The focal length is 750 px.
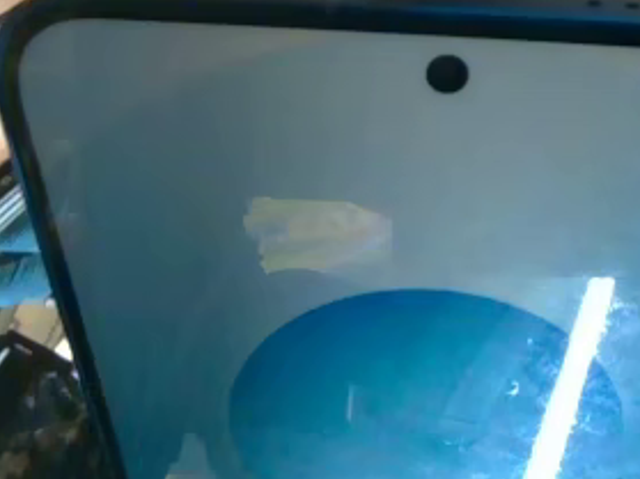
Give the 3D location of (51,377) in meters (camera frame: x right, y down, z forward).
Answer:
(-0.176, 0.091, 0.539)

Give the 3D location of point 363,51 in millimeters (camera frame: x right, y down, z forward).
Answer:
(4, -16, 64)

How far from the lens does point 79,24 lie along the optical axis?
67mm

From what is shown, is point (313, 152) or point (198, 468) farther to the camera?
point (198, 468)

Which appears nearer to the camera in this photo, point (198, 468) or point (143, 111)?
point (143, 111)

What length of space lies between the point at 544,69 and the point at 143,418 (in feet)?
0.199

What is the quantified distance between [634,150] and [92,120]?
1.96 inches

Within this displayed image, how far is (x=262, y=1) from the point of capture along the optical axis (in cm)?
6.3

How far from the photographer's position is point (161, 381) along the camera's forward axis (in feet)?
0.289

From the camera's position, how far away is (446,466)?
0.088 meters

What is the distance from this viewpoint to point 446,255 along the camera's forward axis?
0.073 meters

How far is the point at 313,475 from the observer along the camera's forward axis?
9.2 cm

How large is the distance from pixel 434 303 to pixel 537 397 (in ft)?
0.056

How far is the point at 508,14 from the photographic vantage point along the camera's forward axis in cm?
6.0

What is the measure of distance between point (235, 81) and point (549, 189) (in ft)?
0.099

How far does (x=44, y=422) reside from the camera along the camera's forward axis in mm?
522

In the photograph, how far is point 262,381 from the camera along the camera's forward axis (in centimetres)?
8.6

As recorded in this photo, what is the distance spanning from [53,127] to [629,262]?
0.057 m

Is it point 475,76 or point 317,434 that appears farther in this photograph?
point 317,434

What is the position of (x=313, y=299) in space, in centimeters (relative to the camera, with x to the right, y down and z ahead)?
(0.0, 0.6, 7.9)
